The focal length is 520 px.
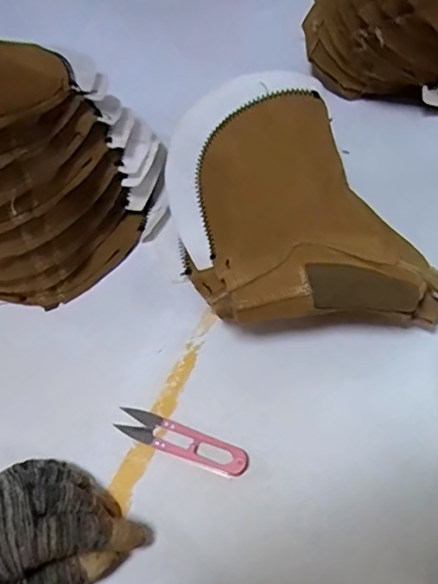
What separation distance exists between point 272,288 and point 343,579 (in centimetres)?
19.7

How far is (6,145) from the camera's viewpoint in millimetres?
353

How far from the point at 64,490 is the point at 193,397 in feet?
0.38

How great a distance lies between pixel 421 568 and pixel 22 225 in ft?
1.19

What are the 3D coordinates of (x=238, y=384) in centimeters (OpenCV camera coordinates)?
(1.6, 7.3, 40.4)

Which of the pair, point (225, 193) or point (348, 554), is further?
point (225, 193)

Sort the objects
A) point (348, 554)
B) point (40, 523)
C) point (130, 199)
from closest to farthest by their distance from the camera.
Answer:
point (40, 523) → point (348, 554) → point (130, 199)

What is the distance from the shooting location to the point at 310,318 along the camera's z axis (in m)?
0.42

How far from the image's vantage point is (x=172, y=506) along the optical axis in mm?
356

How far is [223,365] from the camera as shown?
0.42 m

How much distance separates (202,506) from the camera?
1.170ft

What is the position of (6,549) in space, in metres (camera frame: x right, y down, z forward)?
(-0.120, 0.145, 0.290)

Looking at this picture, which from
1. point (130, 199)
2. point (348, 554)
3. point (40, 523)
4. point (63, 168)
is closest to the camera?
point (40, 523)

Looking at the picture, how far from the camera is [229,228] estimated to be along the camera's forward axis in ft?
1.43

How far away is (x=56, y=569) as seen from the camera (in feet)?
1.01

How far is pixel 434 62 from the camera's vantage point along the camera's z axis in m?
0.50

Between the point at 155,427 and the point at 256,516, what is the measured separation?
9.6 centimetres

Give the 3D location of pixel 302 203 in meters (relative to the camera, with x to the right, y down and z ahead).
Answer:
(0.068, -0.072, 0.421)

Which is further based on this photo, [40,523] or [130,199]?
[130,199]

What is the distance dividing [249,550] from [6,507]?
0.16 meters

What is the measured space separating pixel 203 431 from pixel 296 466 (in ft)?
0.24

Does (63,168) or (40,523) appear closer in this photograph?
(40,523)

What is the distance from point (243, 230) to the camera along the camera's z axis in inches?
16.88
